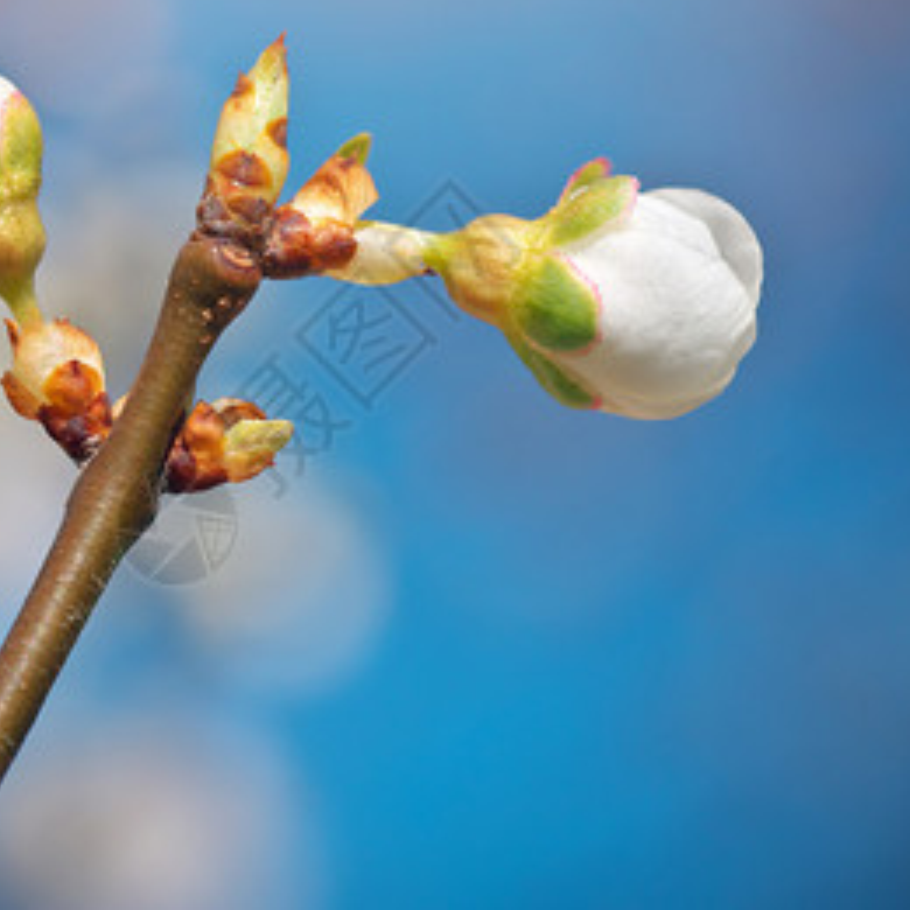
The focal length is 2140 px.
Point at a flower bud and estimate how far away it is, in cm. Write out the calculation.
Location: (617, 292)
Edges: (428, 260), (754, 316)
Span in pixels = √((754 − 428)² + (316 − 260)²) = 331 px
Physical span ≈ 1.1 cm
Distance from the camera = focal length × physical span ÷ span in pixels = 2140 × 1.1 ÷ 331 = 7.1 cm
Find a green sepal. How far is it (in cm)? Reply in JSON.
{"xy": [22, 148], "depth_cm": 7.2}
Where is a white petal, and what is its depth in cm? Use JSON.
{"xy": [663, 313], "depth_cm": 7.0}
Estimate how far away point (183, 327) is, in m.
0.07
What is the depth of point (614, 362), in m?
0.07
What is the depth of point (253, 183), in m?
0.07
